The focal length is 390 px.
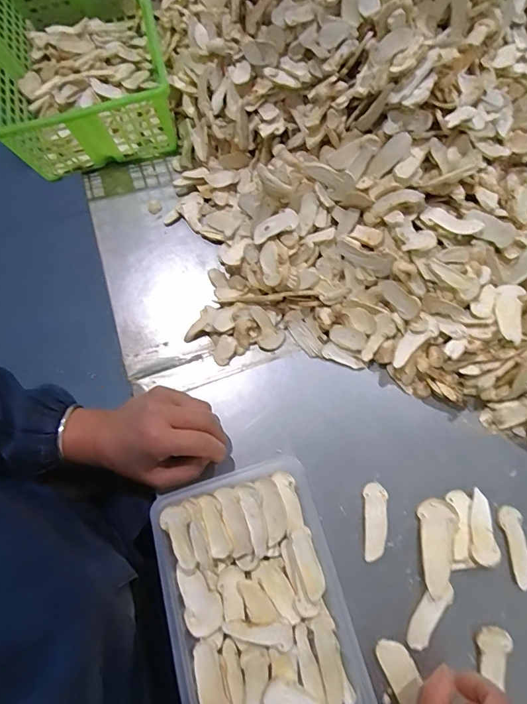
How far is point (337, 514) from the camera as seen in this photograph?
392mm

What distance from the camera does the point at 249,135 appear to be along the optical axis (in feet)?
1.526

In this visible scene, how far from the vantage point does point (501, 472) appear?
40.3cm

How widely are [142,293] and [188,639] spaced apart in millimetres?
343

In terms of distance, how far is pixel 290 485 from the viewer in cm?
37.9

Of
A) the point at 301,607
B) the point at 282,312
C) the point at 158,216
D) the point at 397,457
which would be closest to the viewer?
the point at 301,607

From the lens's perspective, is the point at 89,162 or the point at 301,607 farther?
the point at 89,162

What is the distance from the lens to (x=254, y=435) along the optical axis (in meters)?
0.421

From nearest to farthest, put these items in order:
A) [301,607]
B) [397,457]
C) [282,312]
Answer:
[301,607], [397,457], [282,312]

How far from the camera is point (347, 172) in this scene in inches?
16.14

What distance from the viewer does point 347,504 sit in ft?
1.295

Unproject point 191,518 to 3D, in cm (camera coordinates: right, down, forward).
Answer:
(-6.5, 14.8, 37.2)

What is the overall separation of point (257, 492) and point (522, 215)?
15.73 inches

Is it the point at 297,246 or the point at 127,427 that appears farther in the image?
the point at 297,246

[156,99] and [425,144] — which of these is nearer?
[425,144]

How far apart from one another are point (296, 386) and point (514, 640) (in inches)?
11.43

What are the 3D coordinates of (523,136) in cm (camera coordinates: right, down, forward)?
(31.1, -25.7, 44.5)

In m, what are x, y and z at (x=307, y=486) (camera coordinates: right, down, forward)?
(0.043, 0.130, 0.399)

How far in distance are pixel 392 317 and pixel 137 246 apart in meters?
0.319

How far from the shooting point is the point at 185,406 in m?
0.382

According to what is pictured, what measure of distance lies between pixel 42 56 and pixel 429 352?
69.9 cm

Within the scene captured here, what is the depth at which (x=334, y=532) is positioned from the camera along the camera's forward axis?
38.8 centimetres

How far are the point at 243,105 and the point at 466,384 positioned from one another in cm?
40.8
